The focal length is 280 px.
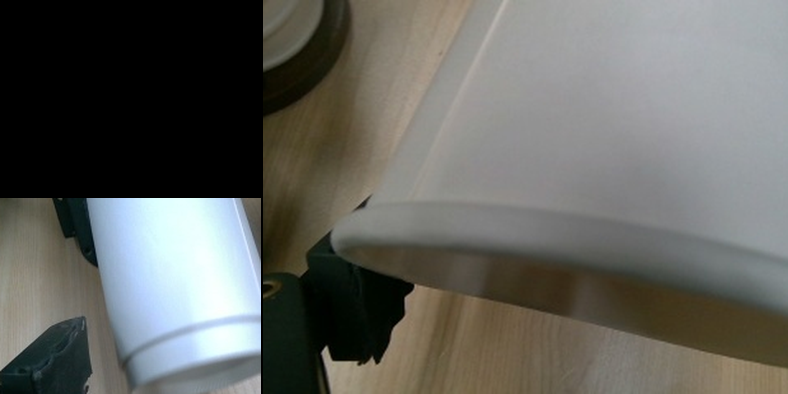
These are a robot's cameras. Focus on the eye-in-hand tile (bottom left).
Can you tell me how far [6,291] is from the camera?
0.876 feet

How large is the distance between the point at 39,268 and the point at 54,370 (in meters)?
0.216

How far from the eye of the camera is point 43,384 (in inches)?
2.65

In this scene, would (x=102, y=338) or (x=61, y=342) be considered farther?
(x=102, y=338)

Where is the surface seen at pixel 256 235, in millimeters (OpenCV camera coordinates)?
(114, -55, 242)

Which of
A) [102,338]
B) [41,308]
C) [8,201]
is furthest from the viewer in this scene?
[8,201]

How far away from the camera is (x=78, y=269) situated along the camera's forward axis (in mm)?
263

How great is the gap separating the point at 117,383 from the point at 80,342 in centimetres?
11.7

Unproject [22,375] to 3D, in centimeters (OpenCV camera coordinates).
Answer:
(-2.4, 1.8, 6.5)

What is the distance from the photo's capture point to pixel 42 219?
314 millimetres

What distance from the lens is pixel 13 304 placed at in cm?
25.7

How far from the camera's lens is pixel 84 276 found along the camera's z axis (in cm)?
25.7

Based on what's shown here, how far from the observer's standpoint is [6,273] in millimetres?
280

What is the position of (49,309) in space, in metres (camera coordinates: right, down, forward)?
(-0.067, 0.012, 0.245)

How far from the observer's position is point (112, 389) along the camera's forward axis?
0.194 m

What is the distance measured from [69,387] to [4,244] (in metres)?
0.259

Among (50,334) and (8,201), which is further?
(8,201)

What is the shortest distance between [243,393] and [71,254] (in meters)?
0.195

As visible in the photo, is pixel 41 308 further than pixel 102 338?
Yes

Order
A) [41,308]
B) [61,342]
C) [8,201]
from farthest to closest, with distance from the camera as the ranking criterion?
[8,201]
[41,308]
[61,342]

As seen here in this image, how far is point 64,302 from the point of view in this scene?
0.245m

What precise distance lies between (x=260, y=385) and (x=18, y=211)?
0.988 feet
